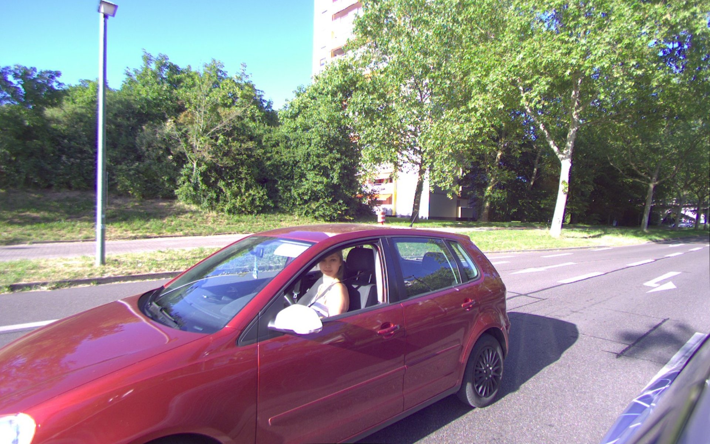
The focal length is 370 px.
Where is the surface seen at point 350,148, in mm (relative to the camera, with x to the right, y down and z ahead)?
(-19, -4415, 24222)

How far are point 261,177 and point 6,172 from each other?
38.3 feet

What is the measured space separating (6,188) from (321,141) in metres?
15.5

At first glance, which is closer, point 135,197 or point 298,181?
point 135,197

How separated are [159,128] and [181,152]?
167cm

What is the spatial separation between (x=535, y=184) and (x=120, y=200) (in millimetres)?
45114

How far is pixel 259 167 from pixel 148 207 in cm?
634

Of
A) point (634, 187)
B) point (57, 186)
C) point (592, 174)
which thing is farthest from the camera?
point (634, 187)

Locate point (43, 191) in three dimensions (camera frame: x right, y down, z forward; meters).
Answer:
(-14.23, -1.15, 17.01)

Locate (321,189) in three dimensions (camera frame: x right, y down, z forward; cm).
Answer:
(-174, -165, 2232)

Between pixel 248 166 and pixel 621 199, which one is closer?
pixel 248 166

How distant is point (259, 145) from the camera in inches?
874

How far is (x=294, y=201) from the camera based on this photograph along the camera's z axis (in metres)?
22.4

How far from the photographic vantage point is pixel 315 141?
883 inches

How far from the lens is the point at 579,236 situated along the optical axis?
22585 millimetres

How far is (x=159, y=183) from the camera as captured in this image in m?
19.3

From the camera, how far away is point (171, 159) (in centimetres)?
1968

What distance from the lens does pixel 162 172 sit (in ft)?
63.0

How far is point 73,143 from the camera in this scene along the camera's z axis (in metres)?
17.9

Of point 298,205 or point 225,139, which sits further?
point 298,205

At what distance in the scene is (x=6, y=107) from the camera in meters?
16.9

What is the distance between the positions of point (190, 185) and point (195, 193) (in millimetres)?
507

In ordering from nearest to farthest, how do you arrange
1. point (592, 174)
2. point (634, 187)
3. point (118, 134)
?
point (118, 134) → point (592, 174) → point (634, 187)
